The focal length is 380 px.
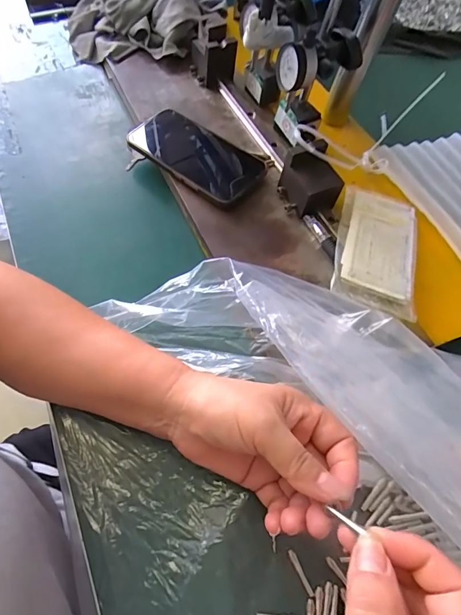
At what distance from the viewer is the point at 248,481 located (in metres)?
0.280

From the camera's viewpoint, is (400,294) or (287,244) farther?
(287,244)

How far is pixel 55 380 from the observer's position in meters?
0.275

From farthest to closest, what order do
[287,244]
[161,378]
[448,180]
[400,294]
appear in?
[448,180], [287,244], [400,294], [161,378]

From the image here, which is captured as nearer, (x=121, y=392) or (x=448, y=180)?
(x=121, y=392)

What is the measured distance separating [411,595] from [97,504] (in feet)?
0.674

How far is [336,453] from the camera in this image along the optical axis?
25.7cm

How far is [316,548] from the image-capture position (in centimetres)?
28.3

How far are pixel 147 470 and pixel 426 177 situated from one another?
0.426 m

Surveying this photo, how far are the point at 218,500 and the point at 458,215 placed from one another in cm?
36.7

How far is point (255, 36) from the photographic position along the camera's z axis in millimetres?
361

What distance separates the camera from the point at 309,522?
23.4cm

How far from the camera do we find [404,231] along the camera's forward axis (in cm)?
40.4

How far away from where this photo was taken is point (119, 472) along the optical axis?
0.949ft

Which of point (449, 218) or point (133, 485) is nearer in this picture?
point (133, 485)

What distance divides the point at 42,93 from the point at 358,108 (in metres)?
0.466

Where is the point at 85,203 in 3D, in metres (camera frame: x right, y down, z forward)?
(-0.176, -0.122, 0.426)

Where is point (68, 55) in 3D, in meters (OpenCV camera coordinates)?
(-0.266, -0.405, 0.576)

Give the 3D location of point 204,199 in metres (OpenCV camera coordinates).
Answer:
(-0.033, -0.117, 0.411)

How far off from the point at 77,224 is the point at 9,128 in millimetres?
206

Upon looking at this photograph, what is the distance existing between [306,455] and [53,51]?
68.6 cm

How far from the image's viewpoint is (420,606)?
20.6 cm

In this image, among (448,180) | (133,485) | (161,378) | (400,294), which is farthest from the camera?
(448,180)
